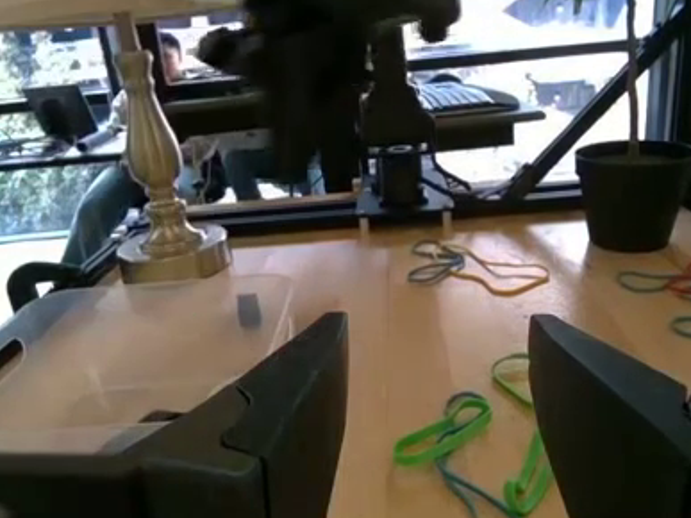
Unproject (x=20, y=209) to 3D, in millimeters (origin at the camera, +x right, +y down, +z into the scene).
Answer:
(-2135, -326, 3864)

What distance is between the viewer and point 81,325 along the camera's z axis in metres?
0.442

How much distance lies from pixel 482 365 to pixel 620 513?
1.218ft

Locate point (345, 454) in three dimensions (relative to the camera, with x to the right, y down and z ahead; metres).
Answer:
(0.000, 0.120, 0.359)

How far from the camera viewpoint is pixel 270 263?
26.84 inches

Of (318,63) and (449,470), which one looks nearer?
(318,63)

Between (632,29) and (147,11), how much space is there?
18.93 inches

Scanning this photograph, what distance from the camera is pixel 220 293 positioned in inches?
17.18

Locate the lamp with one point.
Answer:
[159,181]

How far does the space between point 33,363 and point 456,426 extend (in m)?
0.295

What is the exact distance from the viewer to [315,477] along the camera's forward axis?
0.079 m

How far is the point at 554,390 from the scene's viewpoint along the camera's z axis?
0.299 feet

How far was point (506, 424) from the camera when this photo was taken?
367mm

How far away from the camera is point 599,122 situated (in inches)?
27.54

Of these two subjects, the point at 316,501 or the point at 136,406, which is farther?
the point at 136,406

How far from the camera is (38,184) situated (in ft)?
12.491

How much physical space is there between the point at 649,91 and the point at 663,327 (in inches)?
14.98

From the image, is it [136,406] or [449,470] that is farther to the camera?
[136,406]
